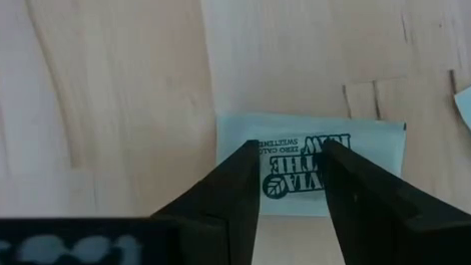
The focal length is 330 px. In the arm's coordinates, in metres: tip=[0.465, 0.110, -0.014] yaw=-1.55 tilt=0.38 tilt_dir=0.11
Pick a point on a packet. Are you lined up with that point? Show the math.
Packet: at (308, 160)
Where the gripper would land: (295, 156)
Offset right in the picture ≈ 0.003 m
Offset up in the picture ≈ 0.000 m
Picture right, in the arm's axes = (cos(yaw), sin(yaw)) = (cos(-1.55), sin(-1.55)) = (0.021, -1.000)
Picture up, in the arm's axes = (-sin(yaw), cos(yaw)) = (1.000, 0.021)
Move = offset right * picture right + offset up * picture up = 0.003 * (0.021, -1.000) + 0.000 * (1.000, 0.021) = (0.000, -0.003) m
New position = tip + move = (0.465, 0.110) + (0.000, -0.003) = (0.465, 0.107) m
Distance to move = sqrt(0.000^2 + (-0.003)^2) = 0.003 m
Lined up (within 0.02 m)? 0.003 < 0.02, so yes
